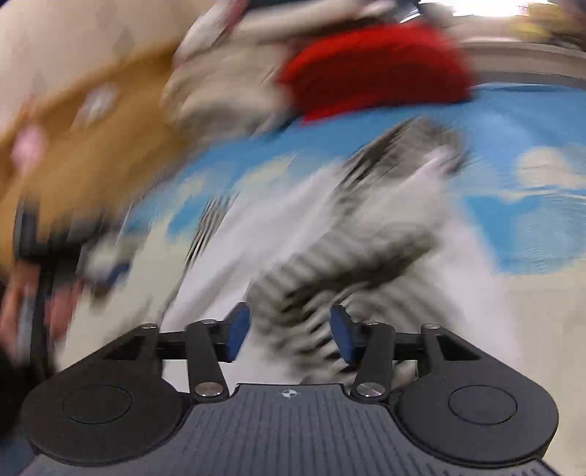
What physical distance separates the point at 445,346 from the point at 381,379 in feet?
0.11

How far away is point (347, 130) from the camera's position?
2.238ft

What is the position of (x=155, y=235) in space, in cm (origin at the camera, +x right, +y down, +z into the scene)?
(-33.5, -2.2, 64.2)

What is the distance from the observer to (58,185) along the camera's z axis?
75.5 centimetres

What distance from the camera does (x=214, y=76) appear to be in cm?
89.2

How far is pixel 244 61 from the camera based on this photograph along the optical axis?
2.674 feet

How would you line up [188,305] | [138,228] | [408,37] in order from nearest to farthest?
[188,305] < [408,37] < [138,228]

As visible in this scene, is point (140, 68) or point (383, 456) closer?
point (383, 456)

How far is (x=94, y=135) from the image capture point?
2.754ft

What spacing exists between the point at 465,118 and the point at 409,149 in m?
0.34

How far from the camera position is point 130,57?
869 millimetres

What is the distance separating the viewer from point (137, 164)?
101.6 centimetres

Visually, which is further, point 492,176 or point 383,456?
point 492,176

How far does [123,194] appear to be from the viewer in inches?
38.70

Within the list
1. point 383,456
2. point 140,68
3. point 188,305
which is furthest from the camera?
point 140,68

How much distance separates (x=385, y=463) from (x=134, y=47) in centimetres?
164.0

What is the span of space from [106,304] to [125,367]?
0.57m

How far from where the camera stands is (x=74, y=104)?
741mm

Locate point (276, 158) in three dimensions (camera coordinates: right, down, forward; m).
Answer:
(-0.030, -0.225, 0.701)

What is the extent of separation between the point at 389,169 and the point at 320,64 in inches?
21.02

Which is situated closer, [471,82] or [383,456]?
[383,456]

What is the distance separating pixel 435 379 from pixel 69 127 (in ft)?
4.03

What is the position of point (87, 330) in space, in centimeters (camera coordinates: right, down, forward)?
(-42.4, 18.2, 45.0)
